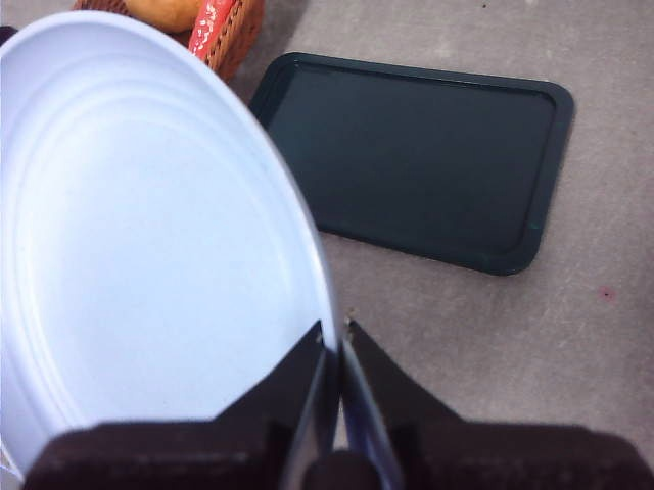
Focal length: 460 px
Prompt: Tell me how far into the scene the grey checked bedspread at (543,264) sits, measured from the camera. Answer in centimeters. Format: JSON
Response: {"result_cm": null}

